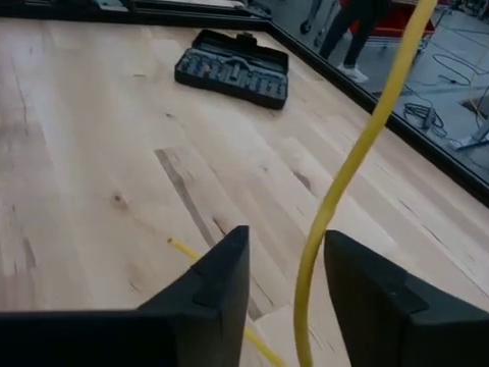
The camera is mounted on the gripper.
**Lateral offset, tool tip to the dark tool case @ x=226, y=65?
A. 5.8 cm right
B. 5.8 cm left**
B

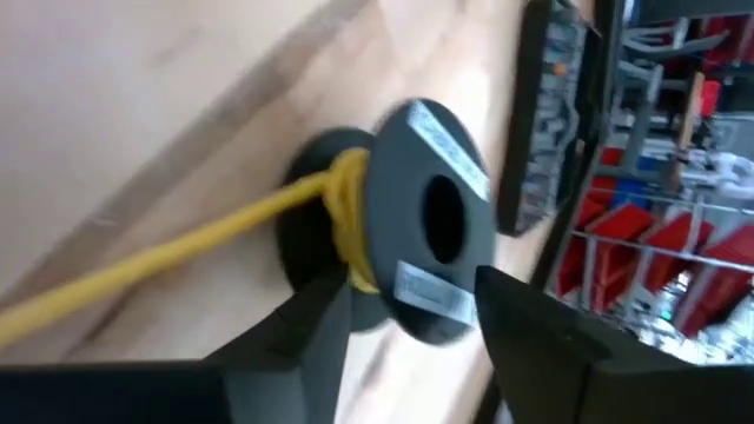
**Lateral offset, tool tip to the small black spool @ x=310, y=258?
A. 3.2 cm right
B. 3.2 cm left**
B

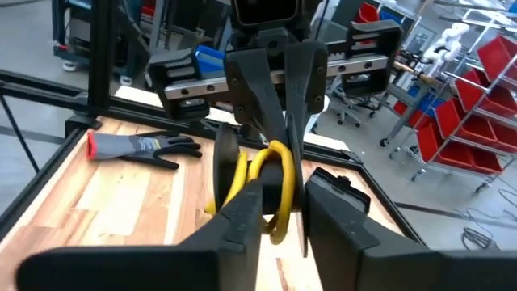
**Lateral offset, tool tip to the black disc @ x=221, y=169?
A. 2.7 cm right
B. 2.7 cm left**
B

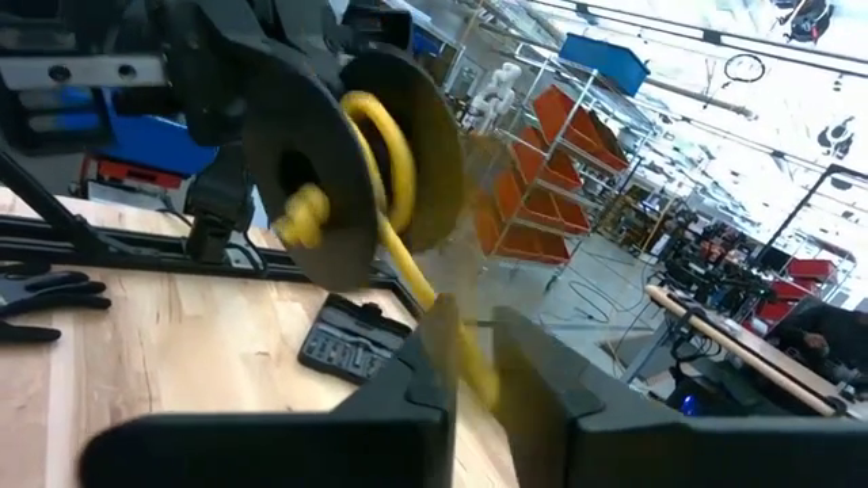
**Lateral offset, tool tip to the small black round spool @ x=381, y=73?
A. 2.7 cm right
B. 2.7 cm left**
B

